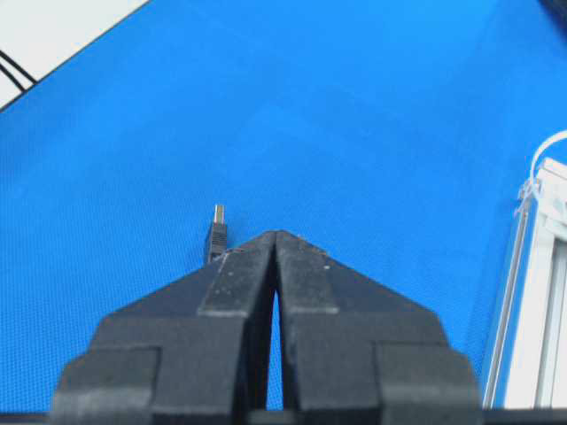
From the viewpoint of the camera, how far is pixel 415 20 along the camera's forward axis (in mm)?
424

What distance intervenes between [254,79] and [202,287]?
0.26 meters

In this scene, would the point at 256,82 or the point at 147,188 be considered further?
the point at 256,82

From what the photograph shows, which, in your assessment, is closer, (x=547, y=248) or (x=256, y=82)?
(x=547, y=248)

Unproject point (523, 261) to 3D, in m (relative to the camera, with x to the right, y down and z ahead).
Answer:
(0.119, 0.020, 0.282)

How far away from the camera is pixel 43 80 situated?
0.31 metres

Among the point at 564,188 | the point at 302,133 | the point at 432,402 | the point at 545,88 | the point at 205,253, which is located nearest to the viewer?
the point at 432,402

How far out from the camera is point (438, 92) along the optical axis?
1.225 feet

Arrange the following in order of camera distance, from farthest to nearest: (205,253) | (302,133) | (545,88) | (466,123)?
(545,88) → (466,123) → (302,133) → (205,253)

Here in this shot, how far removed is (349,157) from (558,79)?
0.641 ft

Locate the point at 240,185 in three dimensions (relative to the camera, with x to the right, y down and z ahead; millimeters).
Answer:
(-20, -18, 293)

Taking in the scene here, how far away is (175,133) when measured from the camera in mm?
307

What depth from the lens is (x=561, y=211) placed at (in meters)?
0.28

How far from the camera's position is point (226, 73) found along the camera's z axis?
34.5 cm

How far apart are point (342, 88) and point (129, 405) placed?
305 millimetres

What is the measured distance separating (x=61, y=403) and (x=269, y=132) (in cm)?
25.4

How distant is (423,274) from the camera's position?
0.28m

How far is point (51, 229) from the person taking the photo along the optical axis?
255 mm

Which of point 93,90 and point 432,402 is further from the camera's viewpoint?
point 93,90

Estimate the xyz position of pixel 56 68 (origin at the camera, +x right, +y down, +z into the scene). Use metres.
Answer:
(-0.125, -0.085, 0.322)

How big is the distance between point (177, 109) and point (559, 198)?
205 millimetres

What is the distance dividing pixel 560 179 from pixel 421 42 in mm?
157

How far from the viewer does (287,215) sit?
0.939ft
